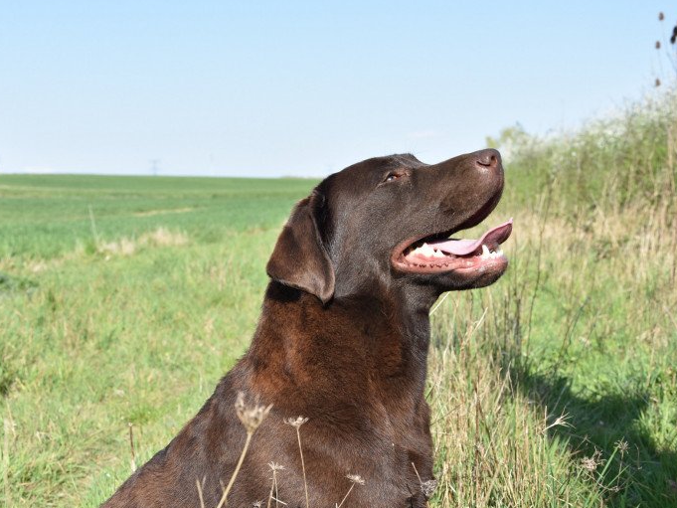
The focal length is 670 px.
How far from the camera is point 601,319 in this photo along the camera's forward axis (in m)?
6.29

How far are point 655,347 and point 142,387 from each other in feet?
13.8

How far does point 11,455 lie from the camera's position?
422 centimetres

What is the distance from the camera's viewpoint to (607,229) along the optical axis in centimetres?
799

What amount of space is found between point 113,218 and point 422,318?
110 feet

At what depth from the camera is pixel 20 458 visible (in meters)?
4.16

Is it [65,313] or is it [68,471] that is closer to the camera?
[68,471]

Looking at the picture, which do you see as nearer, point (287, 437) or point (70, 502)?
point (287, 437)

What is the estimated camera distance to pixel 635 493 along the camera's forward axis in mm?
3567

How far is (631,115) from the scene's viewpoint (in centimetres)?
1002

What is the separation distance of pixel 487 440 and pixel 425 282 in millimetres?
1048

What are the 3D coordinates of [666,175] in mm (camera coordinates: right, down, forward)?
(3666, -878, 7592)

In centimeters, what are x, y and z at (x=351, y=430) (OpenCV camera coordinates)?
(5, 65, 245)

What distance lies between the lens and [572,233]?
8.78 m

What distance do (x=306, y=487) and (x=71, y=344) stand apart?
4.87m

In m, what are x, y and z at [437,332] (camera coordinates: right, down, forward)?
(0.71, 0.56, 4.84)

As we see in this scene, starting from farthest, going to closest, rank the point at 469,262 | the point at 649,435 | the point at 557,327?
the point at 557,327
the point at 649,435
the point at 469,262

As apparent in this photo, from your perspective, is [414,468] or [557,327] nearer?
[414,468]

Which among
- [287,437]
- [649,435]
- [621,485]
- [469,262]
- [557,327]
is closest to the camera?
[287,437]

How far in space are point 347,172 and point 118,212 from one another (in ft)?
139

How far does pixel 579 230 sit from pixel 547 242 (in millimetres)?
424

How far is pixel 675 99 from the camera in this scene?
8335mm

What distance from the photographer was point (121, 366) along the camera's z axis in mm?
6285
